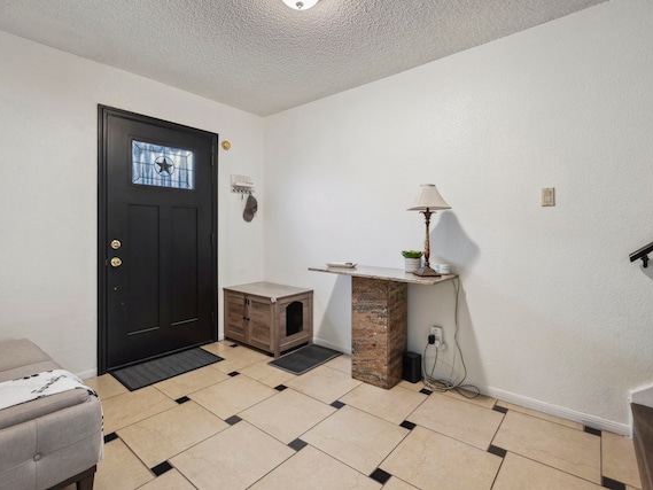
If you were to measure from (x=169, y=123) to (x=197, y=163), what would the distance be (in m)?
0.46

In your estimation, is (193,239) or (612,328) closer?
(612,328)

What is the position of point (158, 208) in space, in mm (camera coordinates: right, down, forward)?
(-1659, -364, 3288)

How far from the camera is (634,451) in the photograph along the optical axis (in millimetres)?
1940

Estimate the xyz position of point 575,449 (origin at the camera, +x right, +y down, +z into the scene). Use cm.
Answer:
(147, 120, 197)

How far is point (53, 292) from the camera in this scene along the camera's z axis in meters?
2.68

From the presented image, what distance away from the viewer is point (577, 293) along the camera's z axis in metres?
2.24

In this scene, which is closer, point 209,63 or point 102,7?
point 102,7

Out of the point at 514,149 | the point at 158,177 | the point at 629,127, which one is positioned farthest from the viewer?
the point at 158,177

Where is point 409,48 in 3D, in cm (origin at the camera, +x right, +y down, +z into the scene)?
(65, -154, 262)

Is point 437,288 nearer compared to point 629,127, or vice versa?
point 629,127

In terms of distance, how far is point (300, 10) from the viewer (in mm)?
2155

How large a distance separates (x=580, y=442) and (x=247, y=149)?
4002 mm

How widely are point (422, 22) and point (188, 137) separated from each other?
2.46m

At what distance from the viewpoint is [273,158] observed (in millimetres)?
4121

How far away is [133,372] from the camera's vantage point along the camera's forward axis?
298cm

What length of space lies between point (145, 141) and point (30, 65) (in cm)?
92

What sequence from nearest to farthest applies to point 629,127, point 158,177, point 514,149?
point 629,127
point 514,149
point 158,177

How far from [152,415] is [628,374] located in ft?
10.3

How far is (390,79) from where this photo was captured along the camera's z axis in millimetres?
3079

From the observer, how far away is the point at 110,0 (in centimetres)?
207

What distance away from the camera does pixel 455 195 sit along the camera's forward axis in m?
2.72

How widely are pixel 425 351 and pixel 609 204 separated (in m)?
1.71
